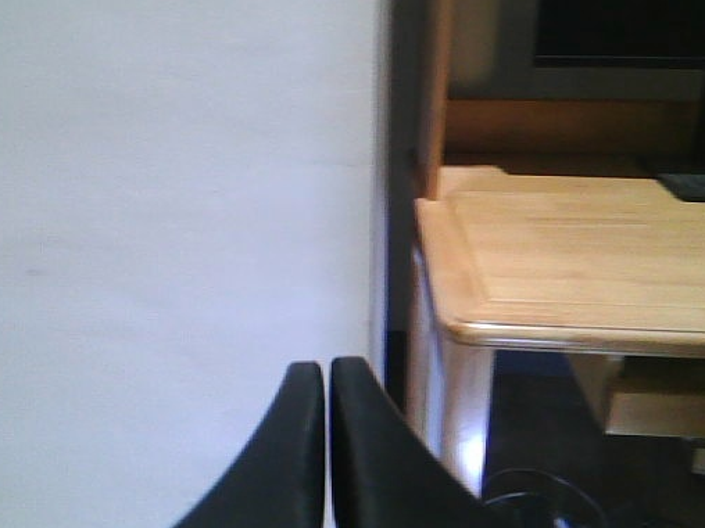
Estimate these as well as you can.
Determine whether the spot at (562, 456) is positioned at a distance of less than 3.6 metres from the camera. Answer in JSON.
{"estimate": true}
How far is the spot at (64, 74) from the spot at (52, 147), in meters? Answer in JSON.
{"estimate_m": 0.094}
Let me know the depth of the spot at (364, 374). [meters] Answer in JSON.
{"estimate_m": 0.108}
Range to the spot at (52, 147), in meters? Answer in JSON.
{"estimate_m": 0.821}
